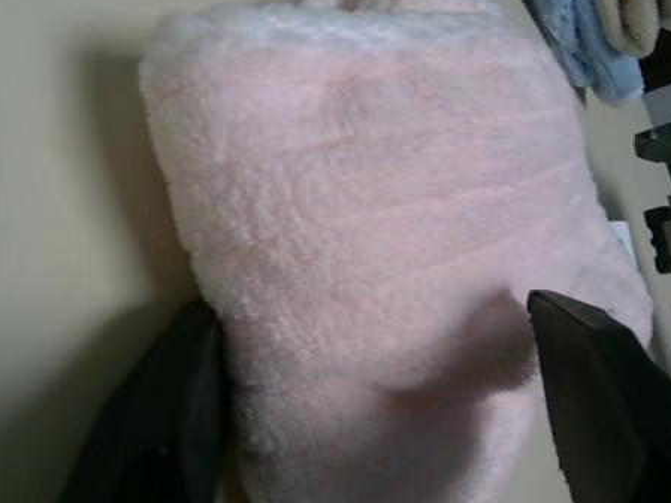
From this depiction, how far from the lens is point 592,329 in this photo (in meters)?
0.102

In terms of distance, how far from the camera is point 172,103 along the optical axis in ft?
0.332

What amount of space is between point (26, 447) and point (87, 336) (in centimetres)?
2.1

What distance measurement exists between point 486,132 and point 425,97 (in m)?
0.019

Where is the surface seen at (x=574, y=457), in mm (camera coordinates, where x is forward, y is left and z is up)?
(104, -42, -36)

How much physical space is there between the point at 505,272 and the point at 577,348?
3.4 centimetres

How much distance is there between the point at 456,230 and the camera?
0.126 meters

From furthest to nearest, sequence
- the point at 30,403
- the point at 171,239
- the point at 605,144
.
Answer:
the point at 605,144
the point at 171,239
the point at 30,403

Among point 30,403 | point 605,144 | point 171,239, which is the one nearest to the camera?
point 30,403

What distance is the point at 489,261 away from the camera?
13.2 centimetres

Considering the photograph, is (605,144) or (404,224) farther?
(605,144)

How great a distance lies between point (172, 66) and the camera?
0.328 ft

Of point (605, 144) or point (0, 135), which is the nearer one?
point (0, 135)

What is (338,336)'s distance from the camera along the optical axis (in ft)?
0.357

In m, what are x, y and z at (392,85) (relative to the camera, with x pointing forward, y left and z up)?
(0.121, -0.012, 0.034)

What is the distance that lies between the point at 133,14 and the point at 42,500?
0.099 meters

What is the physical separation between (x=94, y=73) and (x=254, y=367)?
6.8 cm

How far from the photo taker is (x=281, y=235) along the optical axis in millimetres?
104

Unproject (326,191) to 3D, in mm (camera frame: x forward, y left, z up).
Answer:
(107, 2, 11)

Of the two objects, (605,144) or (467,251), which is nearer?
(467,251)

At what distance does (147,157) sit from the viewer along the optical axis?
0.124 metres

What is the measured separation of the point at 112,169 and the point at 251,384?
0.168ft

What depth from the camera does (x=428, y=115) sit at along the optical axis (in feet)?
0.407
